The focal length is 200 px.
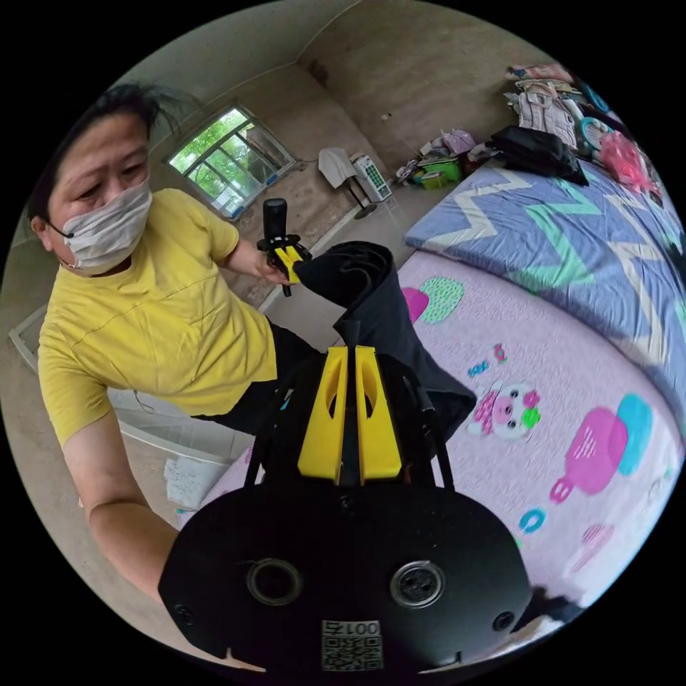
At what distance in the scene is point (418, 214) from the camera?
1.666 m

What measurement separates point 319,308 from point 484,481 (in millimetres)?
1786

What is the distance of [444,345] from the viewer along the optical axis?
42.2 cm

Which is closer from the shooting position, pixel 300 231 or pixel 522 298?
pixel 522 298

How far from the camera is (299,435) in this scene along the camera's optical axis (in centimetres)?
6.9

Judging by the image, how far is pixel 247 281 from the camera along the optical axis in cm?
235.0

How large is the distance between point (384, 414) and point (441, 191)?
2.567 metres

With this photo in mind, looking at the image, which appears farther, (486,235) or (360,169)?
(360,169)

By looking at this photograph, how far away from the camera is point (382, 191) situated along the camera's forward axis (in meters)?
2.082

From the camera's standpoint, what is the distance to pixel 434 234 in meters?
0.519

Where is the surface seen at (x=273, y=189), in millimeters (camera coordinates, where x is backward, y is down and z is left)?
(-1828, -1879, 827)

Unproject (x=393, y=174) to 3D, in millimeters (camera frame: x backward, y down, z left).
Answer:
(-2178, -2493, -699)

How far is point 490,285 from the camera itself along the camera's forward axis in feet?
1.328

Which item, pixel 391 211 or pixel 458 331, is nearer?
pixel 458 331

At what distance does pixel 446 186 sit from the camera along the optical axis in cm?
164.3

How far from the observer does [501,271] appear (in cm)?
36.7

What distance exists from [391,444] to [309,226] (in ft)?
8.980

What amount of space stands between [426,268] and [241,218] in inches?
92.64

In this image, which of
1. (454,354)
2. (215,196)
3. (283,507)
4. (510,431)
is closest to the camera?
(283,507)

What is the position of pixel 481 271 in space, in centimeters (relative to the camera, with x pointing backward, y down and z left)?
(-43.3, -20.4, -35.7)

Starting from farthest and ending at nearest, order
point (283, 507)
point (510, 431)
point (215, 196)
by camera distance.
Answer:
point (215, 196) → point (510, 431) → point (283, 507)

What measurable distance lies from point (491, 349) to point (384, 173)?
304.0 cm

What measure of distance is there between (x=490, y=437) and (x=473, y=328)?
23.4 cm
